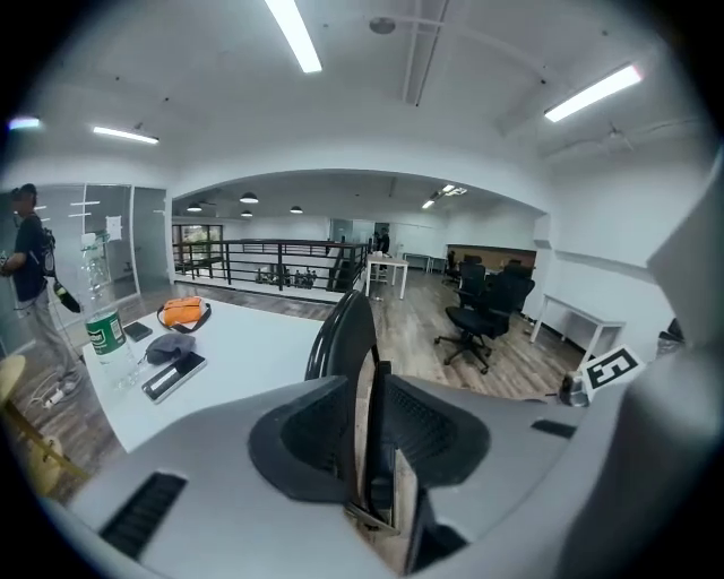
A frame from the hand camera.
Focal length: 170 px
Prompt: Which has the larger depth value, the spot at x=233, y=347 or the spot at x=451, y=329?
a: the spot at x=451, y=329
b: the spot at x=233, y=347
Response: a

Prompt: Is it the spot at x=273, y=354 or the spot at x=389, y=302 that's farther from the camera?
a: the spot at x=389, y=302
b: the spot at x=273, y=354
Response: a

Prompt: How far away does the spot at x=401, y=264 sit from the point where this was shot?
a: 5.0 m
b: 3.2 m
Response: b

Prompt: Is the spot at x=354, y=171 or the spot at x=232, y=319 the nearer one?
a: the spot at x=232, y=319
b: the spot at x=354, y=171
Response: a

